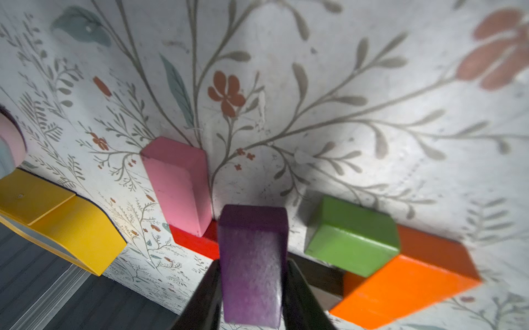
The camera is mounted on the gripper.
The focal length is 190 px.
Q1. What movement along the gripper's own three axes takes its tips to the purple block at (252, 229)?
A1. left: 0.2 centimeters, up: 3.1 centimeters, back: 0.7 centimeters

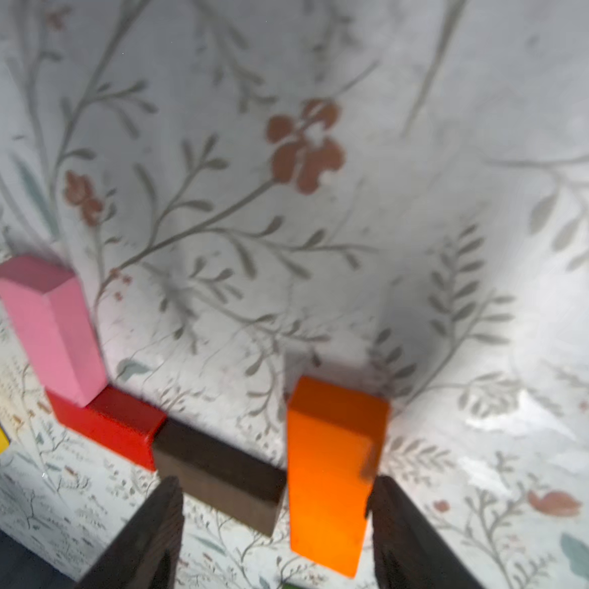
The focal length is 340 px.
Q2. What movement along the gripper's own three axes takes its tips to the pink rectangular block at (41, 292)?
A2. left: 8.7 centimeters, up: 3.5 centimeters, forward: 4.5 centimeters

